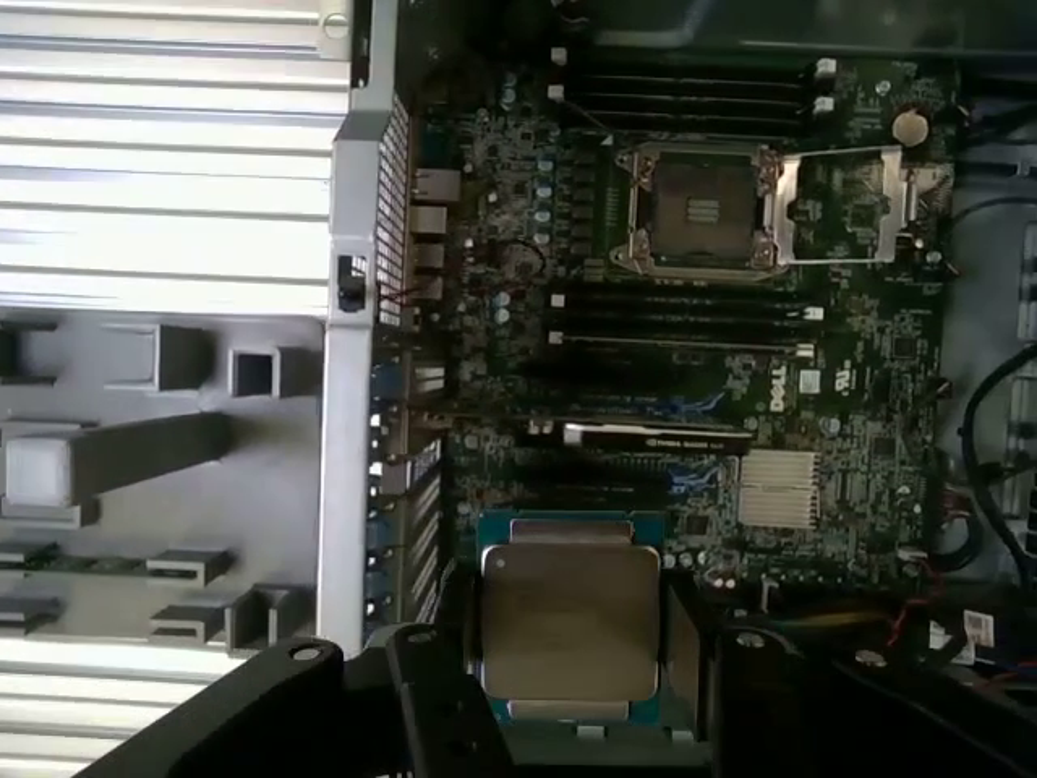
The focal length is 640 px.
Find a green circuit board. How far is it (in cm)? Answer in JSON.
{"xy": [836, 388], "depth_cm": 37.2}
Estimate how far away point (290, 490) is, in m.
0.399
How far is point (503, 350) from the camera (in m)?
0.374
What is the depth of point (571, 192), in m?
0.368
